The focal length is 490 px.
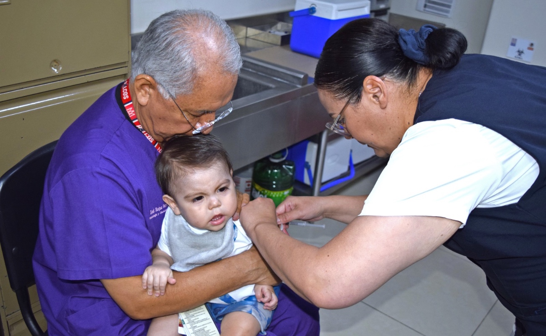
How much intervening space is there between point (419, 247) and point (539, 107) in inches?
16.0

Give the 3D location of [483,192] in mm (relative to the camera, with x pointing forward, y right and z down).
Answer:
(993, 429, 51)

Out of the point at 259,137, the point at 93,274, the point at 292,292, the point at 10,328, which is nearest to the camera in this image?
the point at 93,274

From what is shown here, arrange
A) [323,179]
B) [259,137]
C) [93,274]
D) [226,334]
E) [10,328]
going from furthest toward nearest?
[323,179], [259,137], [10,328], [226,334], [93,274]

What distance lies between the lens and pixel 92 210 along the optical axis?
3.64ft

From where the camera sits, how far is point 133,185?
47.5 inches

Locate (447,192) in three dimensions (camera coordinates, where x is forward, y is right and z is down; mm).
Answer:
(967, 346, 50)

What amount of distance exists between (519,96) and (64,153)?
41.4 inches

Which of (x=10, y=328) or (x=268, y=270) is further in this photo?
(x=10, y=328)

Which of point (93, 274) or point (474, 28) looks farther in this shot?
point (474, 28)

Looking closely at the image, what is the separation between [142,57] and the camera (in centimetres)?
117

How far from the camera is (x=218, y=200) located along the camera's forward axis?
4.45ft

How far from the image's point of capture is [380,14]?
370 cm

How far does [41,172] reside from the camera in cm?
132

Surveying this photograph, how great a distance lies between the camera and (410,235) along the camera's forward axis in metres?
0.98

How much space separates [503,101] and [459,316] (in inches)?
69.8

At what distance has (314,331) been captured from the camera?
1569mm

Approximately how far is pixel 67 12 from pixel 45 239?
31.0 inches

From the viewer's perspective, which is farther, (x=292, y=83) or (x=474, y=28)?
(x=474, y=28)

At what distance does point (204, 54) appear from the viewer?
1142 mm

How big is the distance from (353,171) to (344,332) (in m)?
1.09

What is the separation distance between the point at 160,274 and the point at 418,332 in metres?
1.63

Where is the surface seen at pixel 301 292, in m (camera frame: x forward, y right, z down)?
(1.11, 0.07, 0.28)
